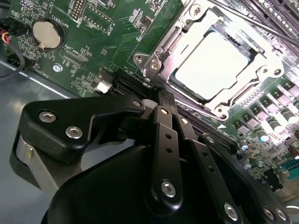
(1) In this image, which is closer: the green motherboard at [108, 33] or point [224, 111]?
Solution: green motherboard at [108, 33]
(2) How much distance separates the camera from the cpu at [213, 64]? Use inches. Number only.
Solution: 5.5
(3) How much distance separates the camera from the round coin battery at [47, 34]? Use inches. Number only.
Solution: 5.4
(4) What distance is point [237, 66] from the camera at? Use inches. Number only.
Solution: 5.5
